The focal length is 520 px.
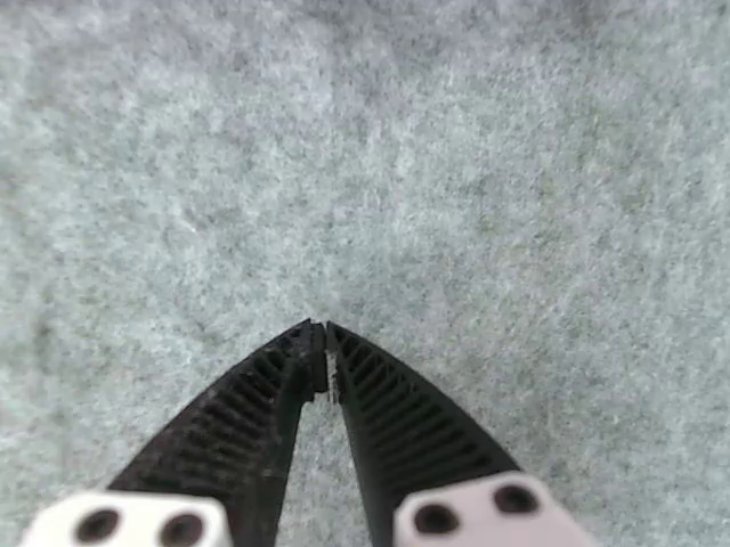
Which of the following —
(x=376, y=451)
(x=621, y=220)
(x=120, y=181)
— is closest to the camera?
(x=376, y=451)

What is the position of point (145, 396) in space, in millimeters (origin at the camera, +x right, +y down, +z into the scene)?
(-51, 31, 124)

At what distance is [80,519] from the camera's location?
0.072 meters

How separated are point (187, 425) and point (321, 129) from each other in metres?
0.069

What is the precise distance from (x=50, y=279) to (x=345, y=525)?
0.314ft

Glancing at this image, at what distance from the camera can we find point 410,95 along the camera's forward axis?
12.0cm

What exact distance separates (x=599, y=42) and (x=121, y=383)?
0.459 feet

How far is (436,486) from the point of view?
0.268 ft

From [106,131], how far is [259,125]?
32 millimetres

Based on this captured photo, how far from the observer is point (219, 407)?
0.317 ft

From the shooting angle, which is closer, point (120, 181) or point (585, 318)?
point (120, 181)

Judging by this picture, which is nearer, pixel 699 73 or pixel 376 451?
pixel 376 451

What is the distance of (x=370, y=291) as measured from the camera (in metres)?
0.128

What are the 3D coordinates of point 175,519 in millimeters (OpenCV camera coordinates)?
(-26, 35, 73)

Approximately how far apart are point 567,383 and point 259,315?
85 millimetres

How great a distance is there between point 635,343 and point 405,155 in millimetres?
83

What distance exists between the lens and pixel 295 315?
0.126m

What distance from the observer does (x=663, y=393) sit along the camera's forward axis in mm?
148

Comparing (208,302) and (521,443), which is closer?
(208,302)

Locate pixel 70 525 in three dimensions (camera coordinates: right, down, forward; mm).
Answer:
(-39, 35, 71)

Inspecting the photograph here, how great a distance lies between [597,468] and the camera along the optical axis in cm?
14.9

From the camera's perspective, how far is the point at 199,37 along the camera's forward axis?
0.111 m

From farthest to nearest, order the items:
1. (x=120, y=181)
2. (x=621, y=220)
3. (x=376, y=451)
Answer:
(x=621, y=220) → (x=120, y=181) → (x=376, y=451)
